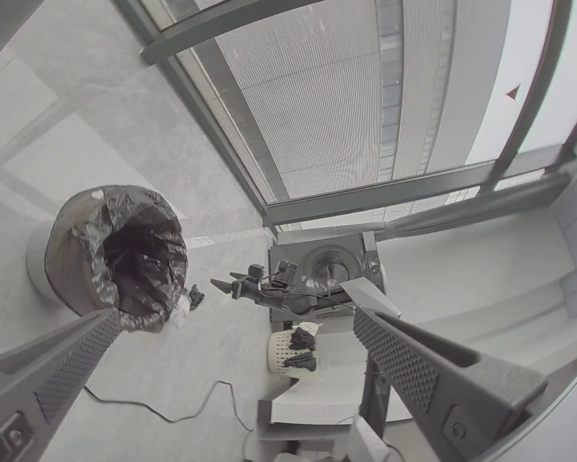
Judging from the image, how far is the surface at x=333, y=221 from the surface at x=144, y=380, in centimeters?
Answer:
179.1
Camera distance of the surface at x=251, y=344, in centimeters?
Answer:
136.8
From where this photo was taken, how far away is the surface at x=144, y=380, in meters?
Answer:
0.562
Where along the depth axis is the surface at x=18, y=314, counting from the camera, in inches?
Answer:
10.7
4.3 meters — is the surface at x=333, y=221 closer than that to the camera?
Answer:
Yep.
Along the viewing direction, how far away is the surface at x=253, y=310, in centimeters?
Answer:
146.0
